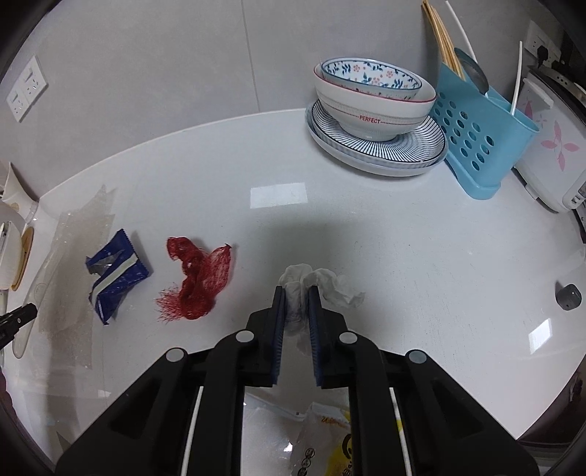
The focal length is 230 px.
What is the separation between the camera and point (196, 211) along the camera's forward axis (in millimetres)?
237

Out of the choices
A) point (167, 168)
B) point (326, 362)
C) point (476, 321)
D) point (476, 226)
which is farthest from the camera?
point (167, 168)

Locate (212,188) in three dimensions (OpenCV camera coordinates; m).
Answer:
(-0.103, -0.061, 0.252)

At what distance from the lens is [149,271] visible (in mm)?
204

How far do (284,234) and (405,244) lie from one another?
121 millimetres

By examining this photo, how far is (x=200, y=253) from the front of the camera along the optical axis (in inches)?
7.39

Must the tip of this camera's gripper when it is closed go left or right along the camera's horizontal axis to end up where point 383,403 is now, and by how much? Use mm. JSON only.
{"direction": "right", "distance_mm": 21}

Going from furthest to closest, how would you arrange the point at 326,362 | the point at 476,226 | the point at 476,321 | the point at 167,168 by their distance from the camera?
the point at 167,168 → the point at 476,226 → the point at 476,321 → the point at 326,362

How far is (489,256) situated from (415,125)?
17.5 centimetres

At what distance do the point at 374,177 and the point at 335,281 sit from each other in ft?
0.518

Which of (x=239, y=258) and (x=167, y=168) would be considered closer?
(x=239, y=258)

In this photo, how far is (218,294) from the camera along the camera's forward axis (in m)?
0.192

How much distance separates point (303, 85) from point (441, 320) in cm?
35.2

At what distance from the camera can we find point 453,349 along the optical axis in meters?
0.154

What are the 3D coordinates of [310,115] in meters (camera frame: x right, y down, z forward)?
(0.016, -0.156, 0.256)

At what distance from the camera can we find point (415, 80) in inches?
8.17

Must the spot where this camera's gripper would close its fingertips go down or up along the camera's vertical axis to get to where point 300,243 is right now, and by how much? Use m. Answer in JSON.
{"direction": "up", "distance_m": 0.032}

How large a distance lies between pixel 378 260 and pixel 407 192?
0.319 ft

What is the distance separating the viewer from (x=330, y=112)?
230 millimetres

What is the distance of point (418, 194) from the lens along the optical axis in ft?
0.774

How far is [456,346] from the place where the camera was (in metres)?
0.154

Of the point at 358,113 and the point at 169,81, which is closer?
the point at 358,113

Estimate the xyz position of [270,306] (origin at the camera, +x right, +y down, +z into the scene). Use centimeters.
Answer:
(-2.4, 5.8, 18.6)

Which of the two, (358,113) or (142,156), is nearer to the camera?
(358,113)

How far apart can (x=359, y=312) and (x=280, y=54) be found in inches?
13.15

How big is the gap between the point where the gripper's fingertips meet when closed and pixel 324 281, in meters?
0.022

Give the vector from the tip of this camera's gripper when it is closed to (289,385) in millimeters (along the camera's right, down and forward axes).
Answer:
(-8, 81, 24)
